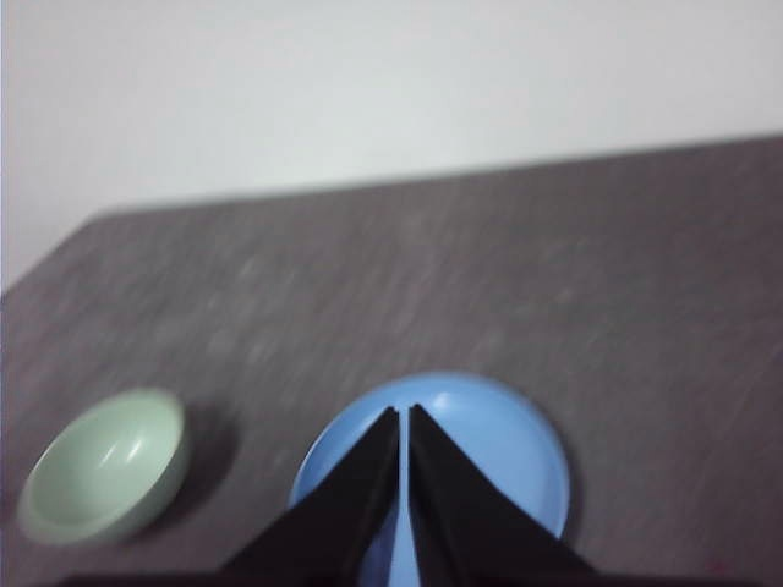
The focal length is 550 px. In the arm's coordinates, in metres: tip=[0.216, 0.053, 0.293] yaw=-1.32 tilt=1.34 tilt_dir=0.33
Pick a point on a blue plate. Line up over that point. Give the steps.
Blue plate: at (502, 446)
Going straight down, the gripper lands: below the image
Gap right in the image ≈ 0.001 m
Gap up in the image ≈ 0.197 m
Image right, in the arm's axes = (cos(yaw), sin(yaw)) = (cos(-1.32), sin(-1.32)) = (0.248, -0.969)
Image up, in the arm's axes = (-sin(yaw), cos(yaw)) = (0.969, 0.248)
Move = gap right × image right + gap up × image up = 0.001 × (0.248, -0.969) + 0.197 × (0.969, 0.248) = (0.191, 0.048) m
Goal = tip + move = (0.216, 0.053) + (0.191, 0.048) = (0.407, 0.101) m
Distance to move = √(0.191² + 0.048²) = 0.197 m
Lined up to begin with (within 0.02 m)? 0.197 ≥ 0.02, so no
